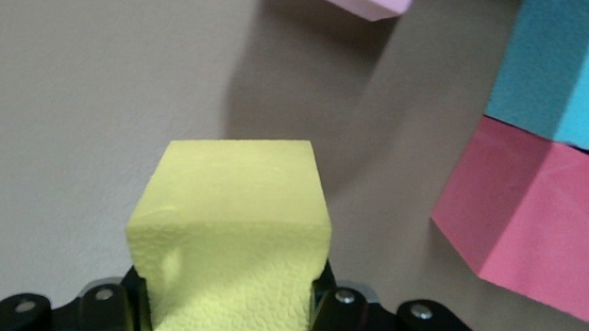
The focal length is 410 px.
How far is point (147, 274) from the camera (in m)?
0.125
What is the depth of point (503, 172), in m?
0.171
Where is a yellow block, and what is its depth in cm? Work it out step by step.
Location: (229, 231)
Edges: (132, 253), (327, 253)
Apparent span = 327 - 132 = 195 px
Physical span ≈ 5.8 cm
Distance from the camera = focal length * physical span / apparent span = 410 * 5.8 / 195 = 12.2 cm
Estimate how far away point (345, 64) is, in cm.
20.7
